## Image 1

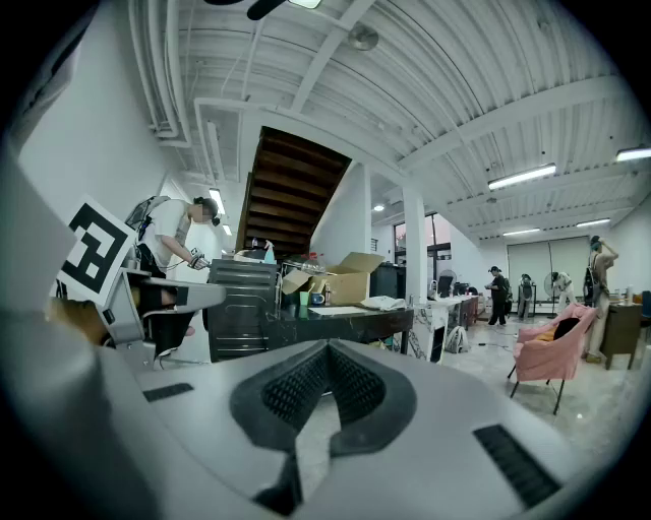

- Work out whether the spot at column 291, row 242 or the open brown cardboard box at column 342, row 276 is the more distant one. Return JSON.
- {"result": "spot at column 291, row 242"}
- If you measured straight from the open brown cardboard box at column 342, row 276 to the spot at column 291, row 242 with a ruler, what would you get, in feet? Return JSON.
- {"result_ft": 6.3}
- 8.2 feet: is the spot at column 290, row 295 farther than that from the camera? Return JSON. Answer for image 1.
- {"result": false}
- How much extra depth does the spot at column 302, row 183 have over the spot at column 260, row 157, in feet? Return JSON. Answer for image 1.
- {"result_ft": 1.7}
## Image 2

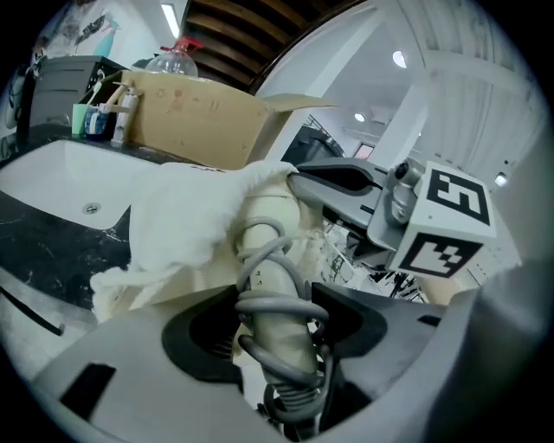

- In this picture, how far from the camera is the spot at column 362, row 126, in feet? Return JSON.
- {"result_ft": 15.2}
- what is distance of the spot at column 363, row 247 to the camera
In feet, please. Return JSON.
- {"result_ft": 0.4}
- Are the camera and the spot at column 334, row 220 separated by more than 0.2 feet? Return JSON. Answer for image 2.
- {"result": true}
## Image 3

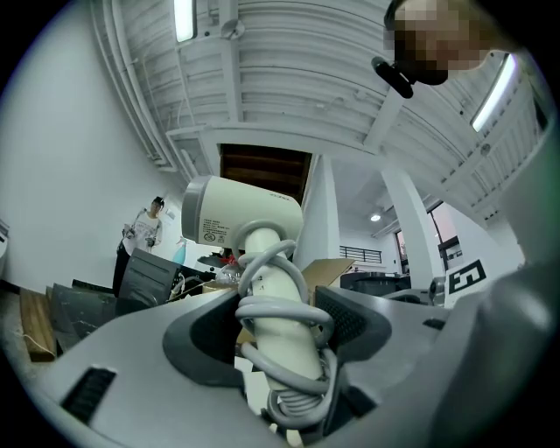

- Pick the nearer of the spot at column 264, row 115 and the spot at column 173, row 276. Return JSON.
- {"result": "spot at column 173, row 276"}
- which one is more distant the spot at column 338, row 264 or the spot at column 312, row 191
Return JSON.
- {"result": "spot at column 312, row 191"}
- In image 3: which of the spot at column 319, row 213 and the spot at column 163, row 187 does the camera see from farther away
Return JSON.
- {"result": "spot at column 163, row 187"}
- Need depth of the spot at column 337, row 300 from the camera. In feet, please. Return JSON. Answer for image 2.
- {"result_ft": 0.2}
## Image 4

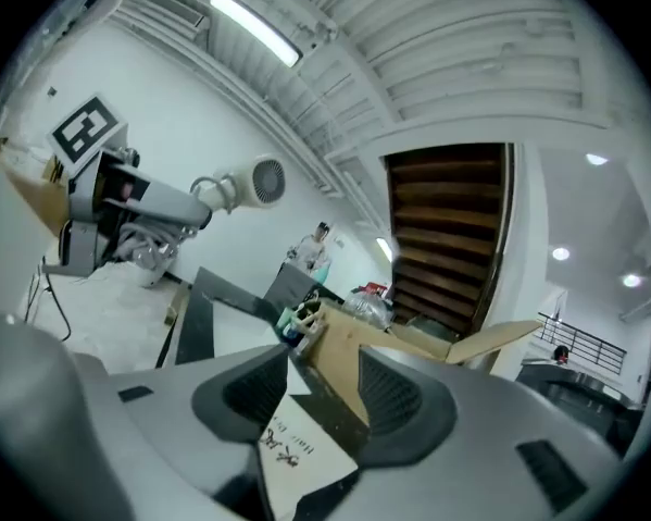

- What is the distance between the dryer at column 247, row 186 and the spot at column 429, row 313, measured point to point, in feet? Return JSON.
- {"result_ft": 8.5}
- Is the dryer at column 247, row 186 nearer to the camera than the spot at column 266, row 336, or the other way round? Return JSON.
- {"result": "dryer at column 247, row 186"}
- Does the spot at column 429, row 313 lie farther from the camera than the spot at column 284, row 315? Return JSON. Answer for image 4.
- {"result": true}
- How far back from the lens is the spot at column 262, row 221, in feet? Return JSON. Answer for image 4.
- {"result_ft": 7.7}
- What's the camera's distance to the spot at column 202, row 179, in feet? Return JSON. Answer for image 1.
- {"result_ft": 6.6}
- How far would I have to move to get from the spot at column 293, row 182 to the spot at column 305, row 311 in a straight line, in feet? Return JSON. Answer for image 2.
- {"result_ft": 0.4}
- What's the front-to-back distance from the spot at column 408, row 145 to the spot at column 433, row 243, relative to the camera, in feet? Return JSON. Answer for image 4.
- {"result_ft": 1.4}
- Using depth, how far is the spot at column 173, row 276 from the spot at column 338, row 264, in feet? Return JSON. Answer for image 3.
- {"result_ft": 3.3}
